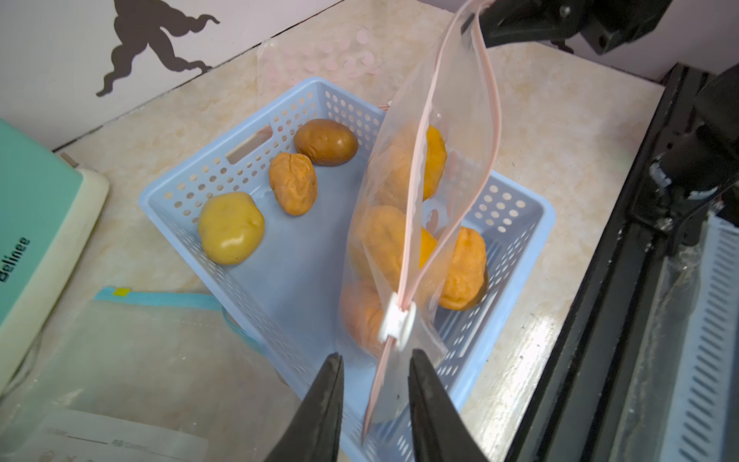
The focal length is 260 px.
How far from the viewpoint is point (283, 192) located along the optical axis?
301 millimetres

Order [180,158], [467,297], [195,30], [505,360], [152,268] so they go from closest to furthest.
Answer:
1. [467,297]
2. [505,360]
3. [152,268]
4. [180,158]
5. [195,30]

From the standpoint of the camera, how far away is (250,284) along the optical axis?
0.29m

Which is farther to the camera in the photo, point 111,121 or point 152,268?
point 111,121

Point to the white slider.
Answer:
(397, 322)

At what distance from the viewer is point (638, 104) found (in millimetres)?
442

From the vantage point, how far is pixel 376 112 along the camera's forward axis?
0.32 m

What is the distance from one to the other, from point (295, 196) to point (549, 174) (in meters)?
0.35

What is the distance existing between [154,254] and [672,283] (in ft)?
1.98

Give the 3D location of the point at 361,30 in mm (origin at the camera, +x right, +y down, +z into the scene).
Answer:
(-22, -367, 531)

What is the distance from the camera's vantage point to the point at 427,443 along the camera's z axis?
6.7 cm

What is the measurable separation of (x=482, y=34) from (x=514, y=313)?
248 millimetres

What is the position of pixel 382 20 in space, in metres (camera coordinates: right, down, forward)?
(0.022, -0.442, 0.609)

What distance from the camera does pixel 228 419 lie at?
23.5 centimetres

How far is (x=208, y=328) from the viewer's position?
0.897 feet

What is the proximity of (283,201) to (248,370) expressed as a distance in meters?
0.17

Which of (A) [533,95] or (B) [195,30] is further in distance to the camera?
(B) [195,30]

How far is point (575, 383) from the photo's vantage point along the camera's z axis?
0.24 m
